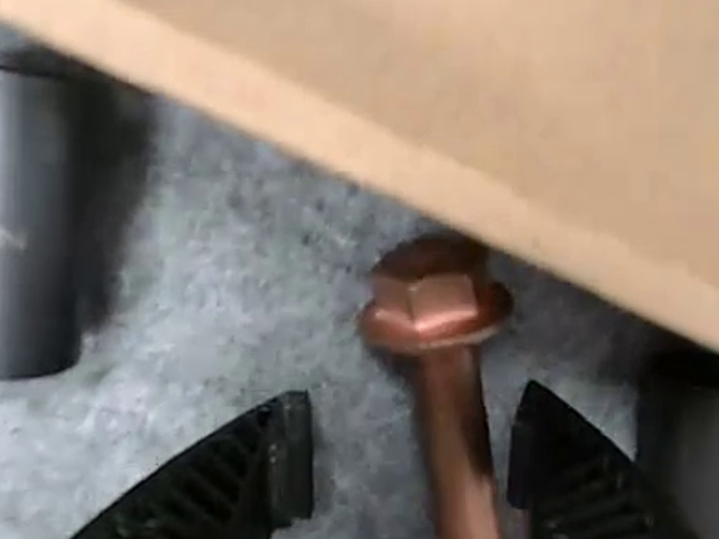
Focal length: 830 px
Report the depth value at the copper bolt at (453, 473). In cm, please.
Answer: approximately 14.0 centimeters
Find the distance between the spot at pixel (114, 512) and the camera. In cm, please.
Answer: approximately 10.2 centimeters
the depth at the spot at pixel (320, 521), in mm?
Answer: approximately 149 millimeters
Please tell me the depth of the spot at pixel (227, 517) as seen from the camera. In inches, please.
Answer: approximately 4.2 inches
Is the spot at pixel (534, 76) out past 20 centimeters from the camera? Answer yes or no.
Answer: no
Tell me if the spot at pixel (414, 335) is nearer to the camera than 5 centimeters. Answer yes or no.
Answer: no
